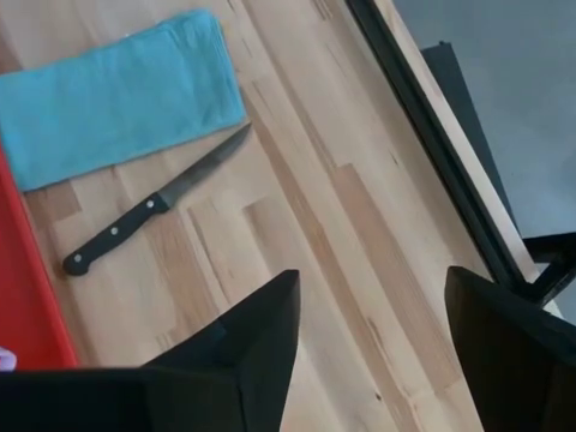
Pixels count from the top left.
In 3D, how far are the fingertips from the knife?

30.2 cm

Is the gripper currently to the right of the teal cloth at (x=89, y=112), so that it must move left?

yes

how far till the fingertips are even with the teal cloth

28.5 cm

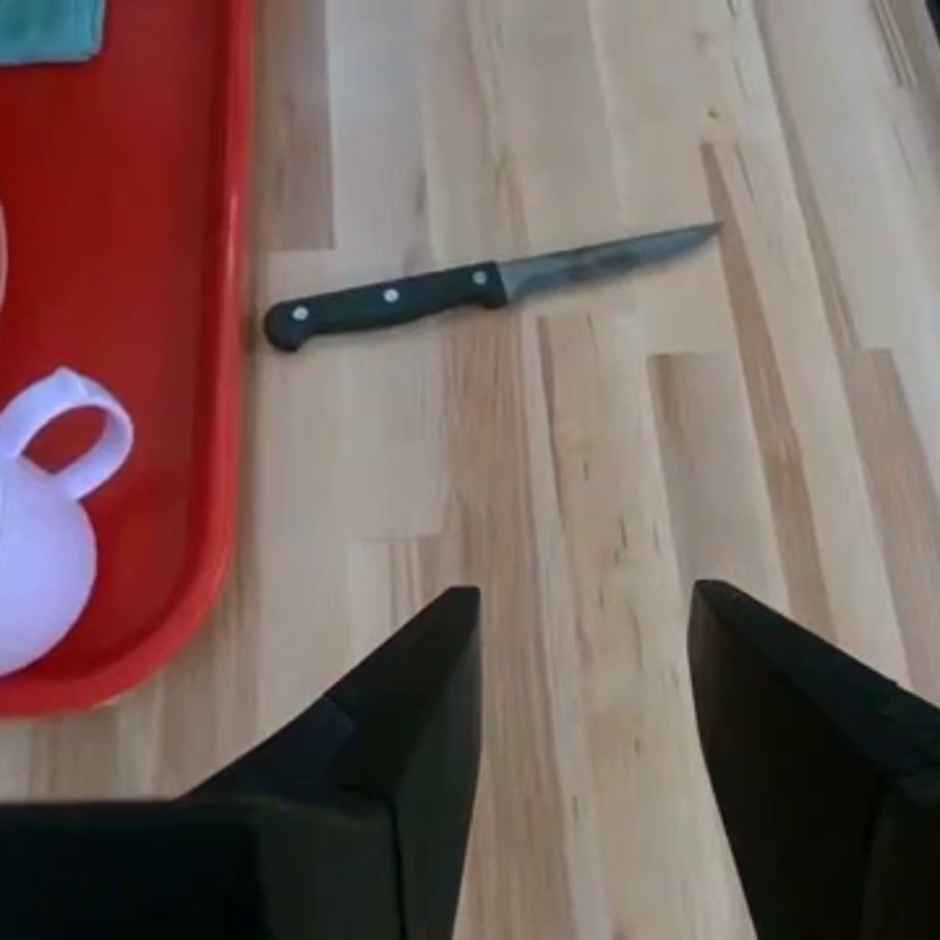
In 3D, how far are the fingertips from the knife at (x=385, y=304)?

27.9 cm

